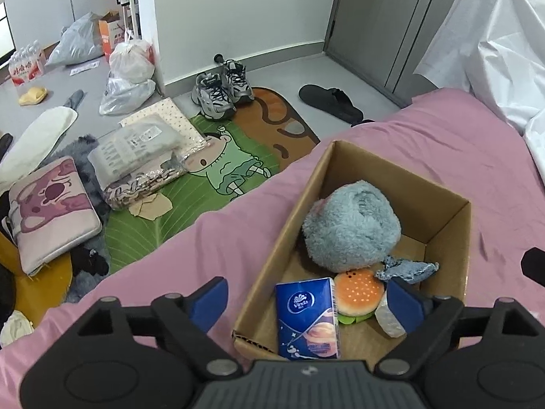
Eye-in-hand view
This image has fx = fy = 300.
How wide is the fluffy plush near (350, 229), so I know how far to open the claw, in millimeters?
=> The fluffy plush near (350, 229): about 91 mm.
Identify whichever of the blue tissue pack near (306, 304) and the white sheet near (501, 46) lies farther from the camera.
=> The more distant is the white sheet.
What depth would a depth sensor at the camera report for the burger-shaped soft toy, in millimeters?
=> The burger-shaped soft toy sits about 261 mm away.
Please estimate how far the burger-shaped soft toy near (359, 292) lies from the blue tissue pack near (306, 304). In millimeters, please.
=> Looks like 52 mm.
